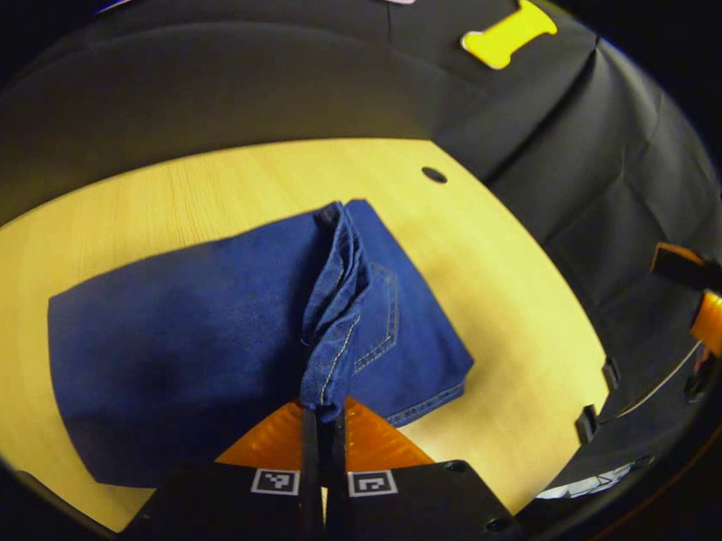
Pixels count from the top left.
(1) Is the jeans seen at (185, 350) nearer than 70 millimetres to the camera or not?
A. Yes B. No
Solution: B
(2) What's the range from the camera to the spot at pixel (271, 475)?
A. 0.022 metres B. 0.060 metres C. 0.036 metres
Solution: B
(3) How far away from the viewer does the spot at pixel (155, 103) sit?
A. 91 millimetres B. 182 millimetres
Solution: B
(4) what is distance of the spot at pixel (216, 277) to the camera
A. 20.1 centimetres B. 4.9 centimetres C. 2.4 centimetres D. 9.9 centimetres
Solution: A
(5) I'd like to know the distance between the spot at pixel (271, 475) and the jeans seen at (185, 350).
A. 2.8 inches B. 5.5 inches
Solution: B
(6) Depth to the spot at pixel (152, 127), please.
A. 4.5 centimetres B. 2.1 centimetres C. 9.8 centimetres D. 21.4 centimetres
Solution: D
